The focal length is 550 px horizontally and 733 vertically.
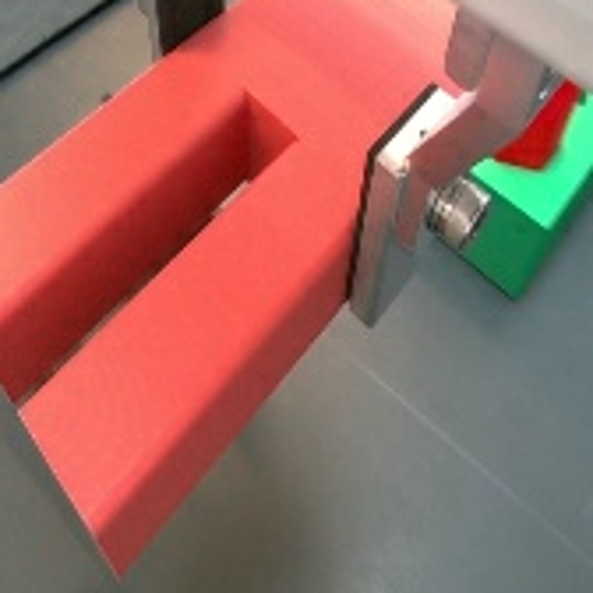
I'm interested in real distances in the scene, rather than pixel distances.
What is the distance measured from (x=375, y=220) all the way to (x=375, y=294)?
0.057ft

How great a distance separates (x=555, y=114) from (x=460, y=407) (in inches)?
5.29

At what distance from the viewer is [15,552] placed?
0.856 ft

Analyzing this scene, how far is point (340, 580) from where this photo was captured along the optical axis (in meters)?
0.268

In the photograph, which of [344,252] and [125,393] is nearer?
[125,393]

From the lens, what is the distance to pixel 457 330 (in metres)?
0.344

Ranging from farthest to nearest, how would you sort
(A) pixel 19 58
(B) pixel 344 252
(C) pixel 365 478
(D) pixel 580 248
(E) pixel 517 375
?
1. (A) pixel 19 58
2. (D) pixel 580 248
3. (E) pixel 517 375
4. (C) pixel 365 478
5. (B) pixel 344 252

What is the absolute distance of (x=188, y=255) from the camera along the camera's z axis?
0.121m

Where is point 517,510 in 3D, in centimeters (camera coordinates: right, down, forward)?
(11.3, 8.2, 29.2)

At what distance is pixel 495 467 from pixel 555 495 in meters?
0.031

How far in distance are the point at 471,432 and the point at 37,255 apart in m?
0.255

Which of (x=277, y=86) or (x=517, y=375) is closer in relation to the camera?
(x=277, y=86)

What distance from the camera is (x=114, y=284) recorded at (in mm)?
137

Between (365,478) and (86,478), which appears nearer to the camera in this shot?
(86,478)

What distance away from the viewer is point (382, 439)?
0.306 meters

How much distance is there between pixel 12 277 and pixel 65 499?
0.616ft

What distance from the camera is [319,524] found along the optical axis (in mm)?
281

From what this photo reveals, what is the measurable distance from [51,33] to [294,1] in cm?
37.3

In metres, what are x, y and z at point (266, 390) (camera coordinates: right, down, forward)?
(-0.007, 0.016, 0.129)

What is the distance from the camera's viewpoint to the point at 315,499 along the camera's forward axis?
0.287 metres

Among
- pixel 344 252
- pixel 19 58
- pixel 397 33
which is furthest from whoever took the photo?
pixel 19 58

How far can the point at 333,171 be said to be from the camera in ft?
0.443

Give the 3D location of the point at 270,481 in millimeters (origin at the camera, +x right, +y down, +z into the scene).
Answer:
(-14, 73, 289)
